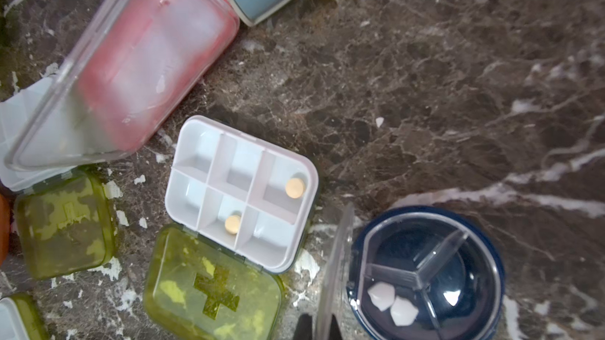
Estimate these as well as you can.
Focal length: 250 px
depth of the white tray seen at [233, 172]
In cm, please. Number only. 14.8
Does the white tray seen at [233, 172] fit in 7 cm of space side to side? No.
